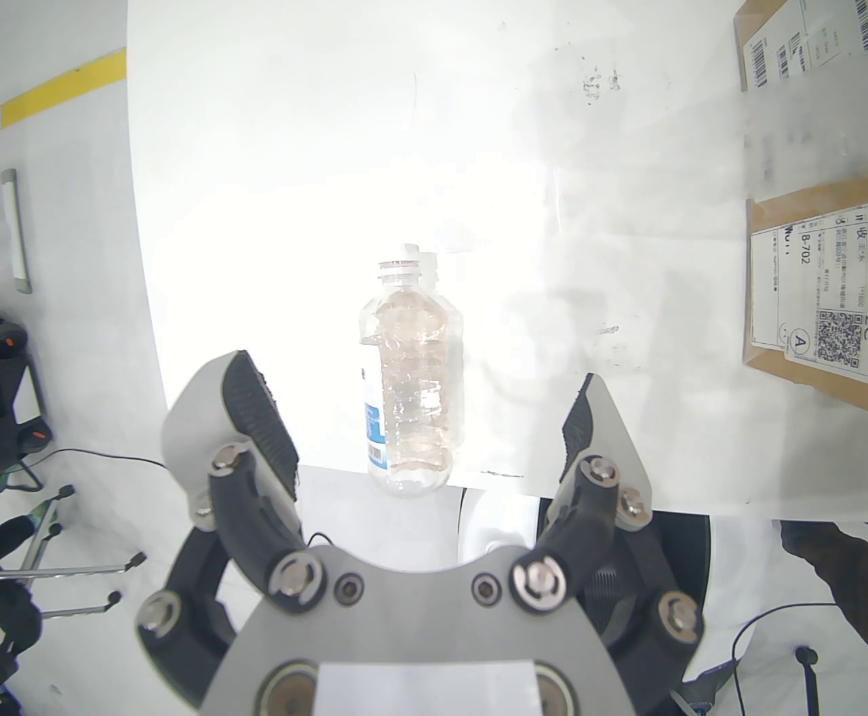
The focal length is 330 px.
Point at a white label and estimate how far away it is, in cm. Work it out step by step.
Position in the image: (371, 369)
Edge pixels: (370, 345), (377, 470)
Size in pixels = sqrt((377 - 370)^2 + (470 - 345)^2) = 125 px
Physical size: about 9.1 cm
Distance = focal length * physical size / size in pixels = 330 * 9.1 / 125 = 24.0 cm
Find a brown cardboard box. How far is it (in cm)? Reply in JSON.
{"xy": [763, 217], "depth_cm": 18.7}
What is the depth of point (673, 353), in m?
0.233
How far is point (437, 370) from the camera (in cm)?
24.9
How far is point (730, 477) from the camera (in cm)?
24.2
